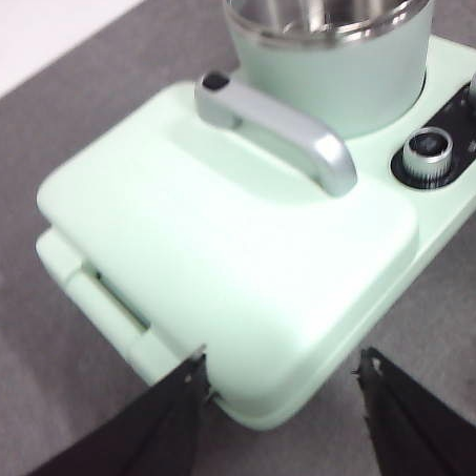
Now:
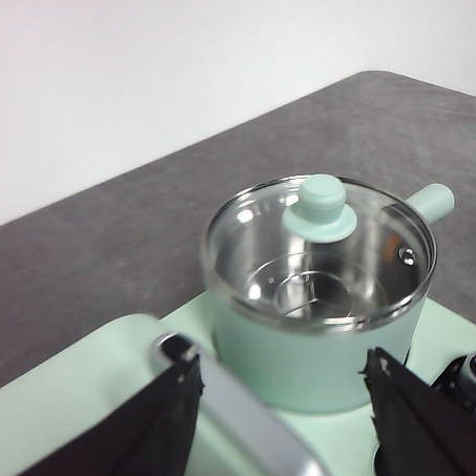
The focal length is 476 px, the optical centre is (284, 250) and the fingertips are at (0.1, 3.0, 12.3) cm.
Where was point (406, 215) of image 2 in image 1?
out of view
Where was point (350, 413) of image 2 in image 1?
[374, 133]
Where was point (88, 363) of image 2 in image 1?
[152, 119]
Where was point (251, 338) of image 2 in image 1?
[280, 68]
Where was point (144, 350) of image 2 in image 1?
[192, 103]
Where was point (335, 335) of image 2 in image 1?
[348, 45]
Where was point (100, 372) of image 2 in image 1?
[163, 123]
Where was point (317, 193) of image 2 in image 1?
out of view
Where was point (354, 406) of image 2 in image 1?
[379, 127]
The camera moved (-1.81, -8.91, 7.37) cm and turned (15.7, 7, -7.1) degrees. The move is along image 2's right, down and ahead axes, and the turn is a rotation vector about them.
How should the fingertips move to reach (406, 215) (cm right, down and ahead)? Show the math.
Same point in image 1: out of view, so can't triangulate
Depth by eye ≈ 35.4 cm
Right of the camera = (x - centre x) * depth / focal length = (406 - 284) * 35.4 / 476 = 9.1 cm
Down from the camera = (y - centre y) * depth / focal length = (215 - 250) * 35.4 / 476 = -2.6 cm
Offset = (right, down, depth) - fingertips = (9.1, -2.6, 35.4) - (0.1, 3.0, 12.3) = (9.0, -5.6, 23.1) cm
Between the fingers? no
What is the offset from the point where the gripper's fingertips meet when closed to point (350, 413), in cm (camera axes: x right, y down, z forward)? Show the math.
Same point in image 1: (374, 133)
Lens distortion: small
Corrected for the turn = (374, 133) rotated by (-15.7, -7, 7.1) degrees = (318, 274)
Disparity in y = 274 - 413 = -139 px
Pixels from centre = 274 - 250 = 24 px
Depth = (focal length * move down - pixels from centre * move ahead) / disparity = (476 * (-8.91) - 24 * 7.37) / (-139) = (-4241.16 - 176.88) / (-139) = -4418.04 / (-139) = 31.8 cm
Right of the camera = (x - centre x) * depth / focal length = (350 - 284) * 31.8 / 476 = 4.4 cm
Down from the camera = (y - centre y) * depth / focal length = (413 - 250) * 31.8 / 476 = 10.9 cm
Offset = (right, down, depth) - fingertips = (4.4, 10.9, 31.8) - (0.1, 3.0, 12.3) = (4.3, 7.9, 19.5) cm
Between the fingers? no
